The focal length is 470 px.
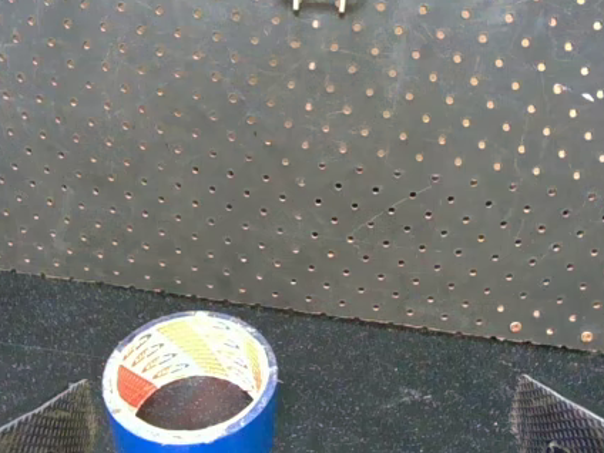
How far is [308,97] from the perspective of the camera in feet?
1.007

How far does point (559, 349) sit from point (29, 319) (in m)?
0.392

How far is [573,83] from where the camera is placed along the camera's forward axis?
280 millimetres

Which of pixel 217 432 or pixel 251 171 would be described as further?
pixel 251 171

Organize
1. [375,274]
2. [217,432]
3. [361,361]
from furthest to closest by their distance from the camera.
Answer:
[375,274], [361,361], [217,432]

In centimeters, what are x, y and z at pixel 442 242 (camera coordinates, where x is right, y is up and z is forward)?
(9.9, -1.2, 32.7)

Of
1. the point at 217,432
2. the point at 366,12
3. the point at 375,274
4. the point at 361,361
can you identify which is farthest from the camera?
the point at 375,274

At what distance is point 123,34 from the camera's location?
31.3 cm

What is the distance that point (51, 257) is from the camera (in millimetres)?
380

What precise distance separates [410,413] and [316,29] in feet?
0.804

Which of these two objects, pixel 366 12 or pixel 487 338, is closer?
pixel 366 12

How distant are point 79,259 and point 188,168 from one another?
12.7cm

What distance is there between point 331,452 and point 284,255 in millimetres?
142

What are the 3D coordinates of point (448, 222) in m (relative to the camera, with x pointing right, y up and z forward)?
(0.101, 0.002, 0.321)

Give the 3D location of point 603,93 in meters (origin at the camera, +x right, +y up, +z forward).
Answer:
(0.180, 0.080, 0.279)

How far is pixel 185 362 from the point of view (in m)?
0.299

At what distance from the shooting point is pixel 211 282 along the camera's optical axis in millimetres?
366

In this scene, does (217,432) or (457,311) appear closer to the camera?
(217,432)

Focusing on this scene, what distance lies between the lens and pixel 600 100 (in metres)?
0.281

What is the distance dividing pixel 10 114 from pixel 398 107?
27.8 cm

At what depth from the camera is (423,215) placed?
0.322 meters

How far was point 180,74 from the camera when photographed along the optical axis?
0.315 meters

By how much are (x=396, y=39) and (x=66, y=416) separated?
271 mm
